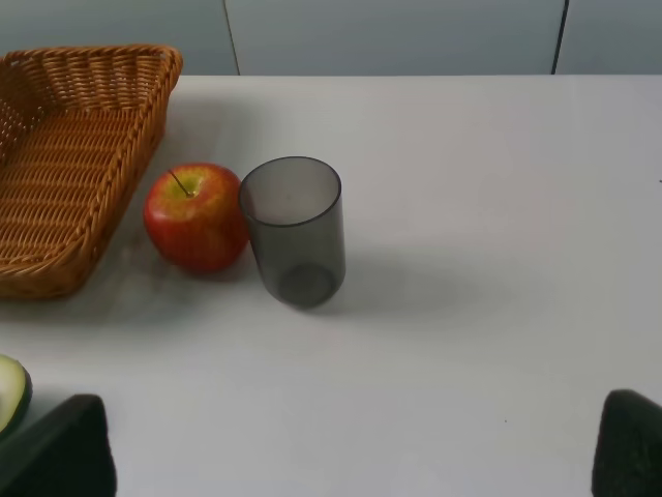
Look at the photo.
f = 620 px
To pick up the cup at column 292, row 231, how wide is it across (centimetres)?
6.2 centimetres
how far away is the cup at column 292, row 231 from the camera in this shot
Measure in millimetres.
387 millimetres
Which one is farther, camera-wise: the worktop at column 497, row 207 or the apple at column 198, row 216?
the worktop
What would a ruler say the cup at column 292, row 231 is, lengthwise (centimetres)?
10.9 centimetres
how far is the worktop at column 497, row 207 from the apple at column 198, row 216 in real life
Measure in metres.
0.242 metres
